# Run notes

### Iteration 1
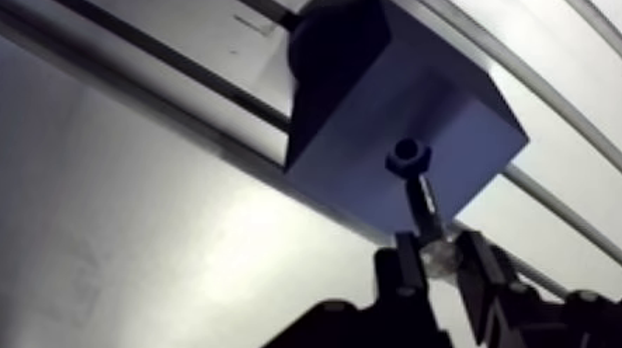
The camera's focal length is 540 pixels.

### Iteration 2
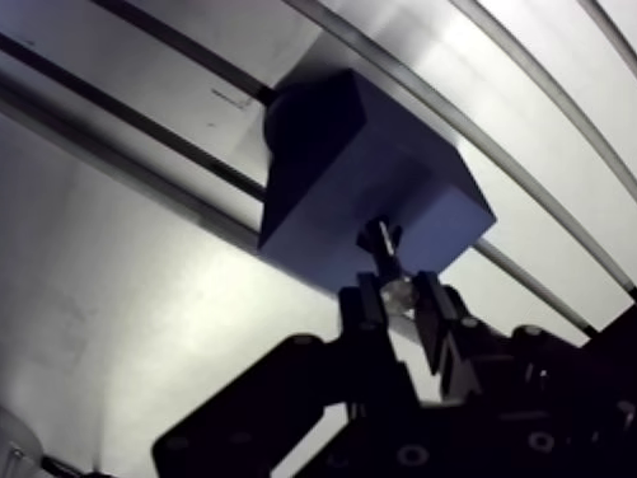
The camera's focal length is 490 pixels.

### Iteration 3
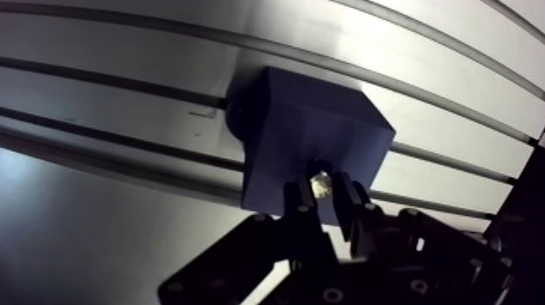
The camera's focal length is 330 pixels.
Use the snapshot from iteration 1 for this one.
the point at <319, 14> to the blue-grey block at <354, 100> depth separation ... 4.8 centimeters
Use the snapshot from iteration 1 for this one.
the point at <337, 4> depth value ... 25.2 centimeters
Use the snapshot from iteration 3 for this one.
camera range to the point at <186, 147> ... 25.7 centimeters
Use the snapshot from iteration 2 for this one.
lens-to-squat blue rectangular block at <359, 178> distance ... 18.8 centimeters
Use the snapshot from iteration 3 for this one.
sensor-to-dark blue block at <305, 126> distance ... 17.6 centimeters
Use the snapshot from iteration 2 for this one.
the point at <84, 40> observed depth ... 21.4 centimeters
